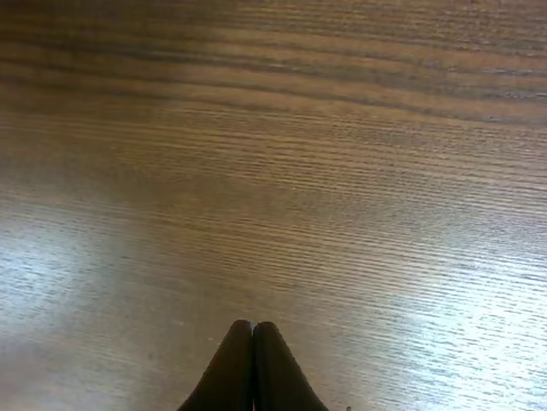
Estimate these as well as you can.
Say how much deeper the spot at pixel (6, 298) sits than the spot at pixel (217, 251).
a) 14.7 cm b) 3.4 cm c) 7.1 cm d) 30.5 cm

b)

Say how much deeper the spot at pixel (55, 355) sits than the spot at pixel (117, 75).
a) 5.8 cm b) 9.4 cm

a)

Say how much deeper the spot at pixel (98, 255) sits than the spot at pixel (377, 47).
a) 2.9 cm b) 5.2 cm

b)

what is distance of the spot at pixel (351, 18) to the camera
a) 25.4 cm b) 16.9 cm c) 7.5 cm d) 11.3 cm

b)

